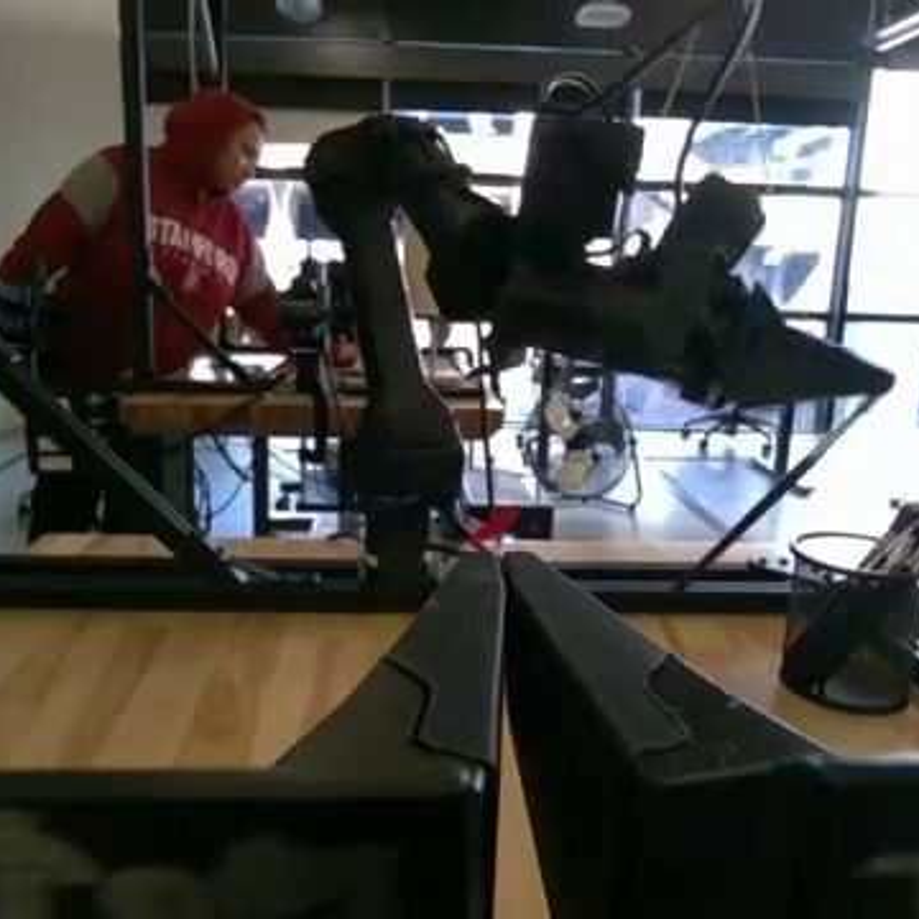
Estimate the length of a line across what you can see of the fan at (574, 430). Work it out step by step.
Real size ~ 49.3 cm
Edge pixels: (532, 419), (631, 446)
Size in the image = sqrt((631 - 532)**2 + (446 - 419)**2) = 103 px
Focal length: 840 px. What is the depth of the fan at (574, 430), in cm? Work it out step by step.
Distance from the camera = focal length * real size / size in the image = 840 * 49.3 / 103 = 402.1 cm
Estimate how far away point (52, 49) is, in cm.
352.6
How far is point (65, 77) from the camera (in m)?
3.544
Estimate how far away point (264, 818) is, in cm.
3.4
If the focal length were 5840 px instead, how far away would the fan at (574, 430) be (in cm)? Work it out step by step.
Distance from the camera = focal length * real size / size in the image = 5840 * 49.3 / 103 = 2795.3 cm
